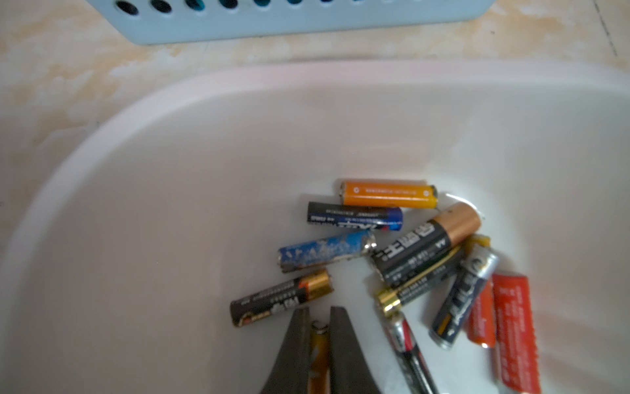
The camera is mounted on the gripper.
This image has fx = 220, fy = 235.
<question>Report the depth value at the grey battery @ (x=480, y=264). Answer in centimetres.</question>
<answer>9.4cm</answer>
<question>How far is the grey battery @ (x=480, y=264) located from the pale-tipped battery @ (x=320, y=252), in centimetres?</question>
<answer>6.8cm</answer>
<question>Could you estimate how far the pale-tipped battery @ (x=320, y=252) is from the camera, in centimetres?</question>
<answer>10.0cm</answer>
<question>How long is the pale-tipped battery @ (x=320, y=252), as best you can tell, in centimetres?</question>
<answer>4.5cm</answer>
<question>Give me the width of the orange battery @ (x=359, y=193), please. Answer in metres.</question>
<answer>0.011m</answer>
